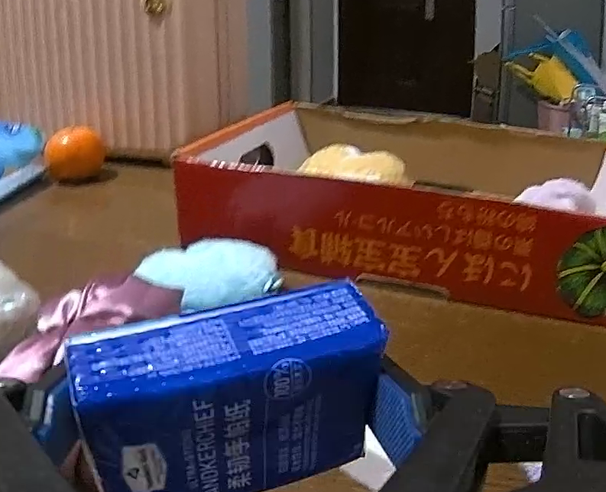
sensor-to-point [134, 157] distance ... 0.63 m
distance between point [513, 53] and point [373, 13] ... 2.12 m
sensor-to-point [566, 65] distance ... 2.31 m
depth reading for point [259, 82] ... 3.46 m
point [513, 53] z distance from camera ... 2.72 m
point [373, 13] camera depth ... 4.54 m
point [468, 109] z distance from camera ... 4.63 m
